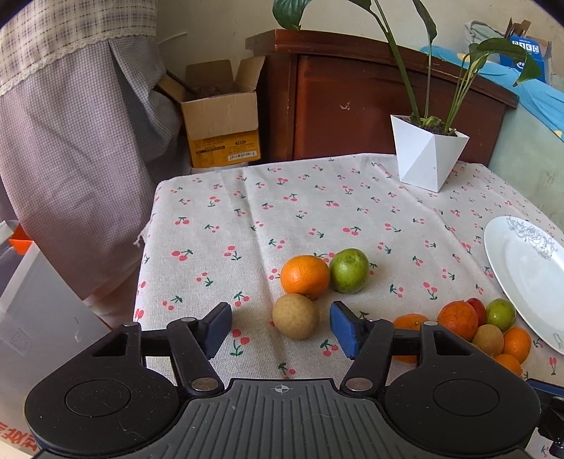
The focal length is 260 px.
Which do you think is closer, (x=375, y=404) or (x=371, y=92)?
(x=375, y=404)

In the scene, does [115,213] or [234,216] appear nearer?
[234,216]

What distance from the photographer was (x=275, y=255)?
0.208m

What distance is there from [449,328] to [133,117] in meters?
0.426

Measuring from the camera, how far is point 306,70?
0.262 meters

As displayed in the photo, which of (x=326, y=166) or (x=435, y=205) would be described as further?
(x=326, y=166)

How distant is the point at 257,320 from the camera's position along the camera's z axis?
0.532 feet

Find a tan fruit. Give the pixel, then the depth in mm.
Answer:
(295, 320), 144 mm

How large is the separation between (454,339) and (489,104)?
19.20 inches

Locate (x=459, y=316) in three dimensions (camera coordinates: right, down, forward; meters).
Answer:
(0.115, 0.047, 0.140)

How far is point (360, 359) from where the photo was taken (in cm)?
7.3

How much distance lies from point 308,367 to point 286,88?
1.005 ft

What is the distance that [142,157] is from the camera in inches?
13.84

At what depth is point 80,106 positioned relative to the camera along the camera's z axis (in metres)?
0.233

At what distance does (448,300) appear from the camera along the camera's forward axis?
0.177 meters

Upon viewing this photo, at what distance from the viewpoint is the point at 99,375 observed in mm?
54

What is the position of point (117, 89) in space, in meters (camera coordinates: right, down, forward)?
(-0.220, -0.205, 0.254)

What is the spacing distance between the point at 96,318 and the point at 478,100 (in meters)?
0.679
